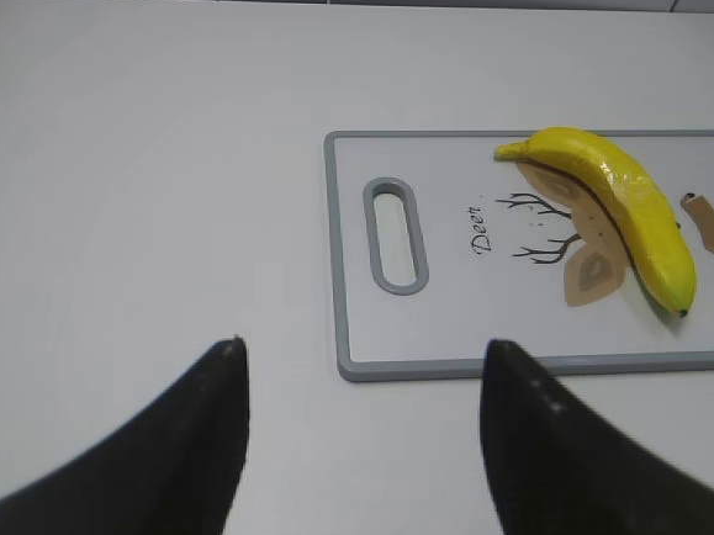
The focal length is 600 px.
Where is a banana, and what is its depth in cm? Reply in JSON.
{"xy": [636, 205], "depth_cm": 43.8}
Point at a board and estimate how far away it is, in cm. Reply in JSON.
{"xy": [513, 260], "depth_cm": 43.5}
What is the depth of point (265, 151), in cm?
50.6
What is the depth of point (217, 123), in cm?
52.6
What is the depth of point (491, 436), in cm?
11.2
